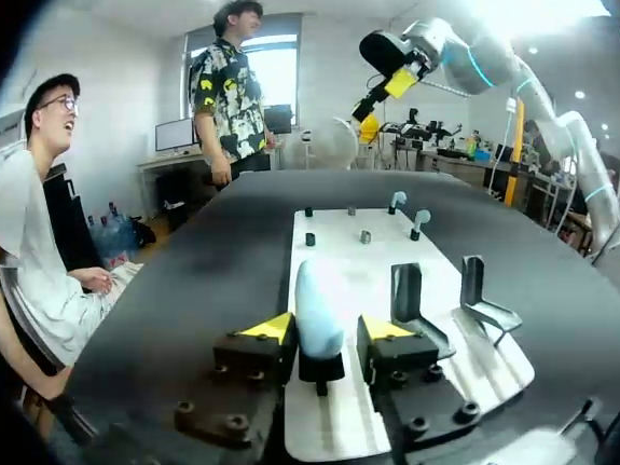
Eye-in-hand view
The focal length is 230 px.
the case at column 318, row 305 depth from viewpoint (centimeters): 9
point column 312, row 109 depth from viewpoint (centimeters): 242
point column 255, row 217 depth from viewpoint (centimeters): 33
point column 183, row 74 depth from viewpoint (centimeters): 213
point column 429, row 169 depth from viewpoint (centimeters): 154
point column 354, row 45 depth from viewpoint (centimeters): 202
